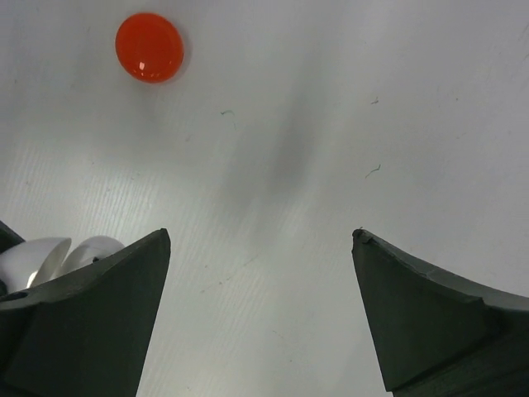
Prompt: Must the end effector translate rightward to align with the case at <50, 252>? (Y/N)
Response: N

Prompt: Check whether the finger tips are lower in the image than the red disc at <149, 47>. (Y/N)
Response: Y

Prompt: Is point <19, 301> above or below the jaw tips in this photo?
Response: below

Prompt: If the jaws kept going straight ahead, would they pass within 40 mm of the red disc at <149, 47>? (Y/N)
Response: N

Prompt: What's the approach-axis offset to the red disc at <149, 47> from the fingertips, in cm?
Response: 15.5

